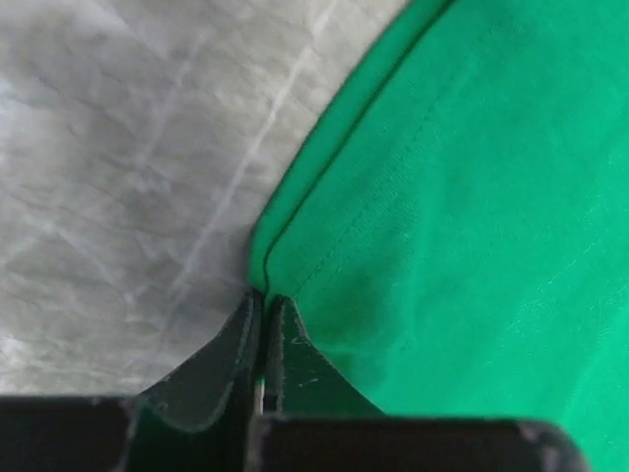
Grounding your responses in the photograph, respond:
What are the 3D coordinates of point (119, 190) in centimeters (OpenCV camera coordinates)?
(-4.5, -1.0, 12.2)

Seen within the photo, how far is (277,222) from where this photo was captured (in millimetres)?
142

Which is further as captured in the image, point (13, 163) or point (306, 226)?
point (306, 226)

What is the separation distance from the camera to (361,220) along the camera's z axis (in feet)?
0.490

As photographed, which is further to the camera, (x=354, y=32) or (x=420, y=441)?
(x=354, y=32)

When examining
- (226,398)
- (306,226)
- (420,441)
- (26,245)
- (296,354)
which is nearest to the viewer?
(420,441)

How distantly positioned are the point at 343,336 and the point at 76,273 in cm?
7.9

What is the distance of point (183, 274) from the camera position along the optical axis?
139 mm

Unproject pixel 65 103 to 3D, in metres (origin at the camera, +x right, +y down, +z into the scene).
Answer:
(-0.052, -0.027, 0.109)

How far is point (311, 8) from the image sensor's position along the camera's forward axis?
0.395 feet

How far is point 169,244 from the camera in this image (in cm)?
13.3

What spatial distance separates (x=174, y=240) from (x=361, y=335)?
6.7cm

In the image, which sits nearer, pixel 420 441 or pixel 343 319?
pixel 420 441

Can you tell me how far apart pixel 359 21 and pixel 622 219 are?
0.130 m

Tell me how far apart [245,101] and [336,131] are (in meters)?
0.025

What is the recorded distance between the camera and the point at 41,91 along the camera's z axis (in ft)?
0.350

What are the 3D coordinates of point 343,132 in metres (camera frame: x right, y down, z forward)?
(0.007, -0.026, 0.138)

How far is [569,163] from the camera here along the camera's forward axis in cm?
17.2

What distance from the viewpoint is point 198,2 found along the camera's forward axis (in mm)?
111

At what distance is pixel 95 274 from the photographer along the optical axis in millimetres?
129

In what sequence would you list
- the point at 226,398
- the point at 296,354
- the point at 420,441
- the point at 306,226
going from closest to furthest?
1. the point at 420,441
2. the point at 226,398
3. the point at 296,354
4. the point at 306,226

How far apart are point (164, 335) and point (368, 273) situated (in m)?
0.060
